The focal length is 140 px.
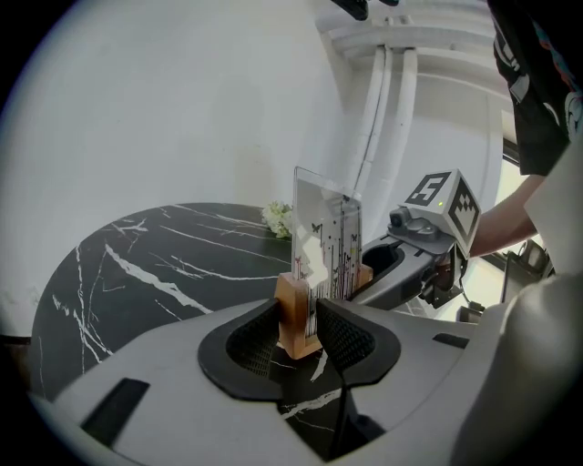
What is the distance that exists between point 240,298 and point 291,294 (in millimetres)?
108

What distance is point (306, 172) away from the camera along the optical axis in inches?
4.04

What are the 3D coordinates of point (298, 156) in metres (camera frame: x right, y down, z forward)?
(0.029, -0.448, 0.745)

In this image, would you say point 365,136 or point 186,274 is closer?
point 186,274

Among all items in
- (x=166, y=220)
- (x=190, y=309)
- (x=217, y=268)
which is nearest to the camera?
(x=190, y=309)

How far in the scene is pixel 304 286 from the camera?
96 millimetres

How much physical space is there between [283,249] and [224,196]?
1.386 ft

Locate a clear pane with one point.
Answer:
(327, 239)

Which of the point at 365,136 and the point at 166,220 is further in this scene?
the point at 365,136

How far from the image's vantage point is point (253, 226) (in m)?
0.405

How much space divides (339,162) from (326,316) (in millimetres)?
989

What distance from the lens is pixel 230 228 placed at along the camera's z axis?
35.2cm

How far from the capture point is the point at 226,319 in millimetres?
63

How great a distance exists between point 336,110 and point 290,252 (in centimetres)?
109.3

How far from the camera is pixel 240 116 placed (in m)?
0.449

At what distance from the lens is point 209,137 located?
0.418 meters

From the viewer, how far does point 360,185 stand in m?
0.674

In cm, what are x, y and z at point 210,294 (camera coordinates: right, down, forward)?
(-10.9, 8.2, 15.7)
